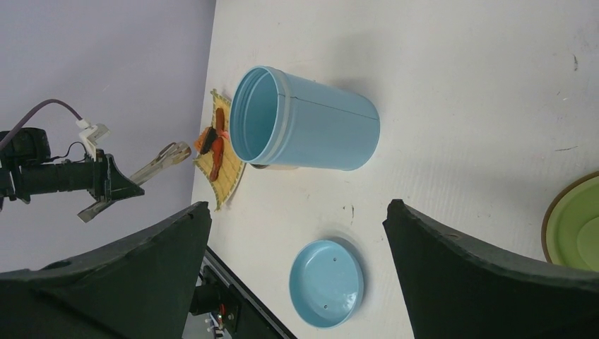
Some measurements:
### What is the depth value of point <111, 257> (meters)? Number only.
0.079

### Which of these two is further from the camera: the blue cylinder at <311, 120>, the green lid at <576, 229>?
blue cylinder

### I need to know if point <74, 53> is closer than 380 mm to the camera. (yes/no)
no

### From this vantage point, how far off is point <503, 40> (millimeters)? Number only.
277

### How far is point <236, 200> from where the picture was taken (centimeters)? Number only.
67.4

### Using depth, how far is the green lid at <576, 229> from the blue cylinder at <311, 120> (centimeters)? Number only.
23.4

